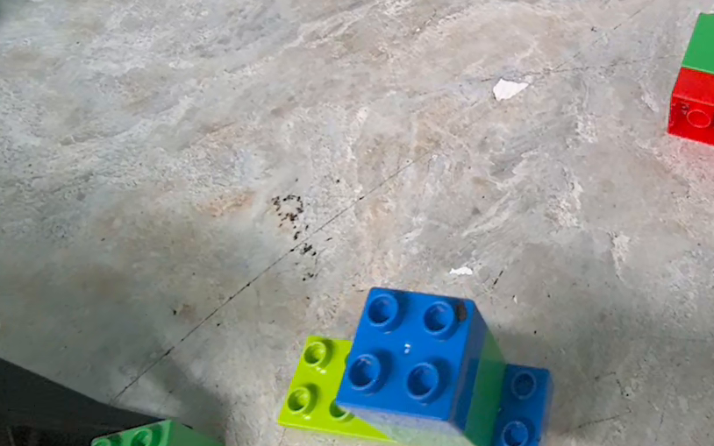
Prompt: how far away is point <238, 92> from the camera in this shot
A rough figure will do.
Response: I'd estimate 42 centimetres.

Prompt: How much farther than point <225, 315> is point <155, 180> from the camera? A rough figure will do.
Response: Estimated 6 centimetres.

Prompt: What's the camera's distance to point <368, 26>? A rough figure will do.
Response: About 41 centimetres from the camera.

